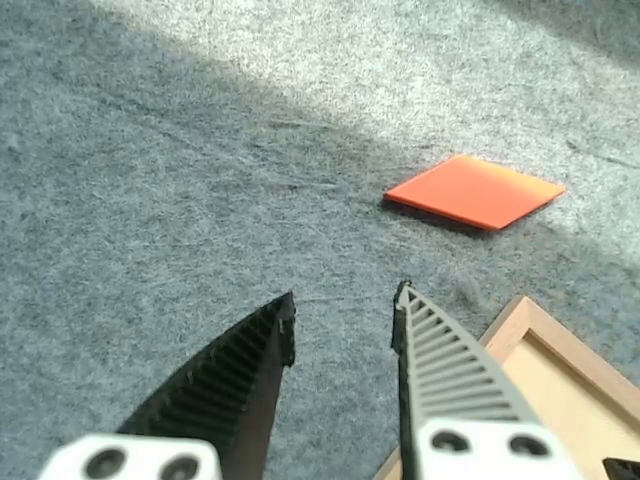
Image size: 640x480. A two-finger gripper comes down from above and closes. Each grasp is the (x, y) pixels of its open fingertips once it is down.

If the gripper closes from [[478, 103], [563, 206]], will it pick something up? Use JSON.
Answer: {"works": false, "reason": "slips"}

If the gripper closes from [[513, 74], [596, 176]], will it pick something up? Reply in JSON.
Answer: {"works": false, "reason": "misses"}

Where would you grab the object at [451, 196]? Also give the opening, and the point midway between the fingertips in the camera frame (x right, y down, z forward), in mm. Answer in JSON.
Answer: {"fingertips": [[454, 250], [484, 138]], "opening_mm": 49, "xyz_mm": [63, -19, 189]}

